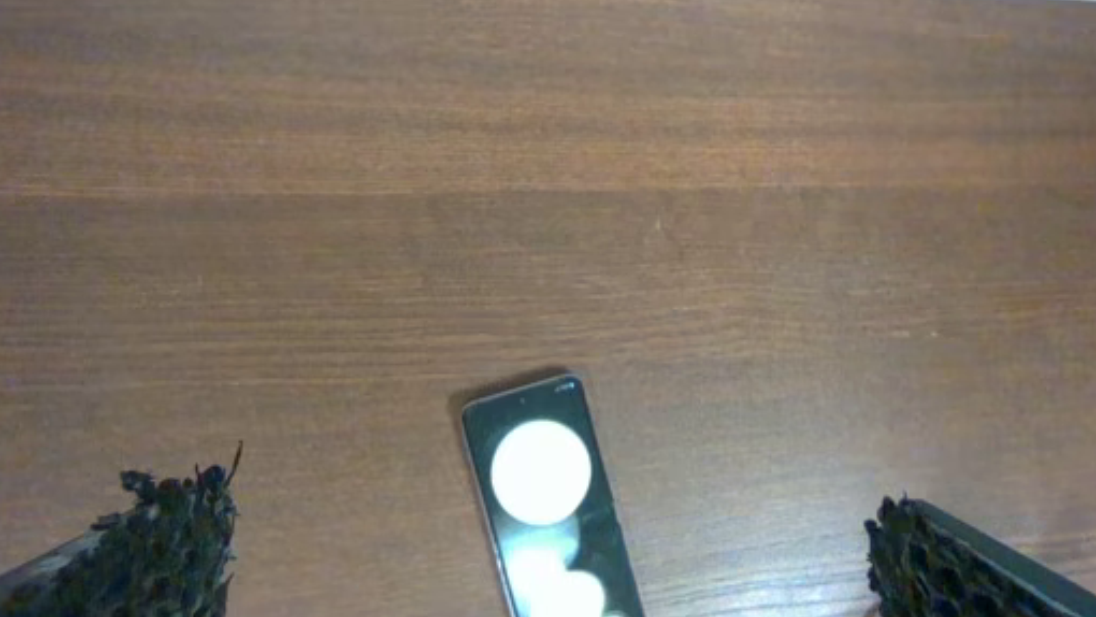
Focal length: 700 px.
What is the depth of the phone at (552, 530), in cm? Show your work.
Real span ≈ 7.0 cm
Opposite edges: (494, 546), (614, 514)
Apparent span = sqrt((614 - 494)^2 + (546 - 514)^2) = 124 px
Distance from the camera = focal length * real span / apparent span = 700 * 7.0 / 124 = 39.5 cm
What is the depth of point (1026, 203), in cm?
50.3
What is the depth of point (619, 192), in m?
0.427
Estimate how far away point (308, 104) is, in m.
0.388
